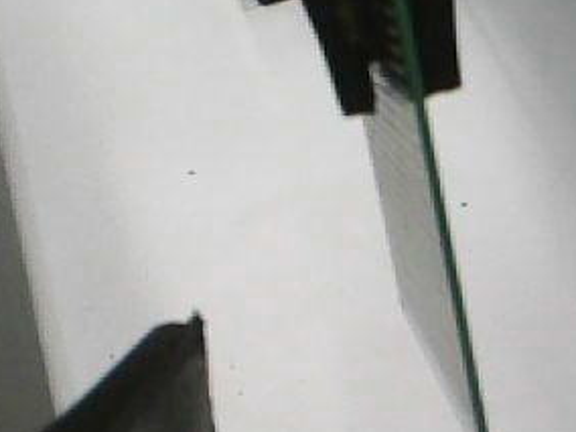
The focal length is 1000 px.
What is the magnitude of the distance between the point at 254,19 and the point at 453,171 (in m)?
0.105

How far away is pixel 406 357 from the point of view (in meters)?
0.309

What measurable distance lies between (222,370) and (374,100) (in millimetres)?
194

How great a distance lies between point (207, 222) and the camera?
34.3 cm

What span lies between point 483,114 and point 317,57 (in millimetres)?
68

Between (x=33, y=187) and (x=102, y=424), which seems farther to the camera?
(x=33, y=187)

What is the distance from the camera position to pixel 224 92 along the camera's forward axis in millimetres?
371

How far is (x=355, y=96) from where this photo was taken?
13.4cm

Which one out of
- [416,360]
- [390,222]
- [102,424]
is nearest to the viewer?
[102,424]

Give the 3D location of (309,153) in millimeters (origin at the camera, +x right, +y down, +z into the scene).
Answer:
(7, -22, 353)

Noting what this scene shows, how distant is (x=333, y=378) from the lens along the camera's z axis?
1.014 ft

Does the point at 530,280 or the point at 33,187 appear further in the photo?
the point at 33,187

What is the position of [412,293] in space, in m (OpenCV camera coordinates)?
(0.023, 0.014, 0.187)

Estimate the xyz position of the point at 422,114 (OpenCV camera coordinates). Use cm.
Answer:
(1.7, -1.3, 12.7)

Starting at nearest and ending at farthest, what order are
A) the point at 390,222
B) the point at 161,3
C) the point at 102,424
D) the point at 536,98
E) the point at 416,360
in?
the point at 102,424
the point at 390,222
the point at 416,360
the point at 536,98
the point at 161,3

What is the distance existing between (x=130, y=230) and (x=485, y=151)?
0.406 feet

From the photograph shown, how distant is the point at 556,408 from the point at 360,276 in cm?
7.4

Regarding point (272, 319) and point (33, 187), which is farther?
point (33, 187)

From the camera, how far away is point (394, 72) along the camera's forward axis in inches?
5.17

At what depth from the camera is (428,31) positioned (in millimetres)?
131

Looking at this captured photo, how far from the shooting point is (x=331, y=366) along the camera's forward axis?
311 millimetres

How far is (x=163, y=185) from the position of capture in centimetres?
35.3
